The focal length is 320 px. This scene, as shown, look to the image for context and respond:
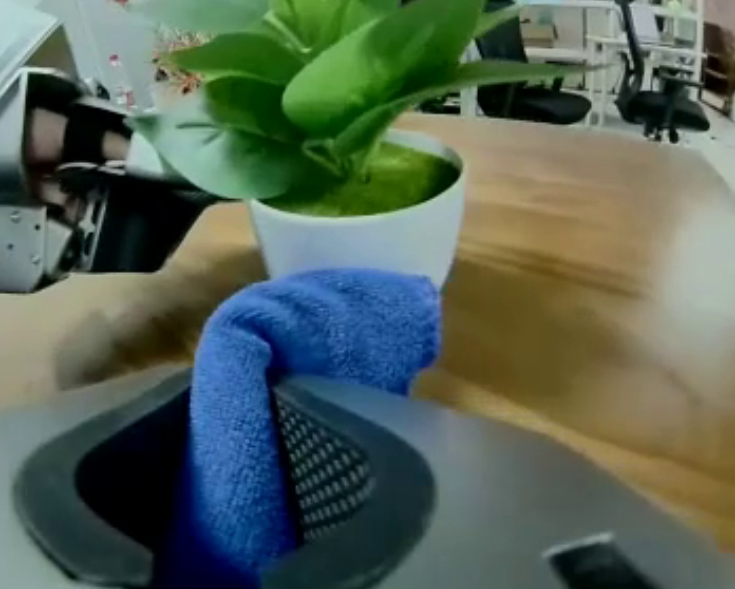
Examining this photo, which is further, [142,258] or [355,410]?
[142,258]

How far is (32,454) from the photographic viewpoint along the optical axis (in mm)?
38

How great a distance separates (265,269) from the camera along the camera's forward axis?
8.38 inches

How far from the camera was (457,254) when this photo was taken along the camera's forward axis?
22.2 cm

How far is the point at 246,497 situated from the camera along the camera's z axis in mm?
82

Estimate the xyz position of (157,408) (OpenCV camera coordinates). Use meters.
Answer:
(-0.051, 0.033, 0.072)

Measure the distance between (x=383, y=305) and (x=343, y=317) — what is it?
0.02m

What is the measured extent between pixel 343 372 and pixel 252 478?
0.05 meters

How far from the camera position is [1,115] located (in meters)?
0.06

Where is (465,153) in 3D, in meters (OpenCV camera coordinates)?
(0.116, -0.149, 0.347)

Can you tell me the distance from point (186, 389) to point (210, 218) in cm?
22.3

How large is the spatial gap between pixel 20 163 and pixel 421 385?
0.20 meters

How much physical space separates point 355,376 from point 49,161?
163mm

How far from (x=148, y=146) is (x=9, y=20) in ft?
0.34

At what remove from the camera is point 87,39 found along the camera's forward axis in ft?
2.37

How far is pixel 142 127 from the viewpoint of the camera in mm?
96

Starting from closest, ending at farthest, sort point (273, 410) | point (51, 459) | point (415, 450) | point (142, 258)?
point (51, 459) < point (415, 450) < point (273, 410) < point (142, 258)

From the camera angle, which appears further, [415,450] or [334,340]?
[334,340]

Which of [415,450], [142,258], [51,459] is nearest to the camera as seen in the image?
[51,459]

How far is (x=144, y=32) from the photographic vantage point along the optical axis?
3.158 ft

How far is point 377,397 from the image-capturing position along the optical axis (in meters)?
0.09

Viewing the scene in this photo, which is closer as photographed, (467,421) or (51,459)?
(51,459)

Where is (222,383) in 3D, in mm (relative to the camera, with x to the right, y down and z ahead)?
(-41, 28, 90)
